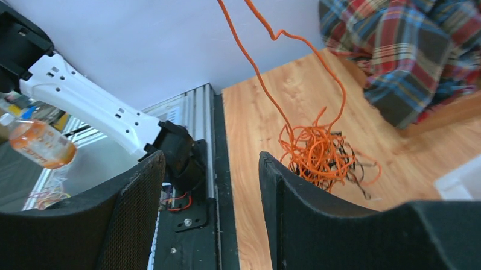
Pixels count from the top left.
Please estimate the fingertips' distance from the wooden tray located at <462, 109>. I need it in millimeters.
415

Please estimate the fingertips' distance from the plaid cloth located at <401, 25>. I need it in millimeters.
364

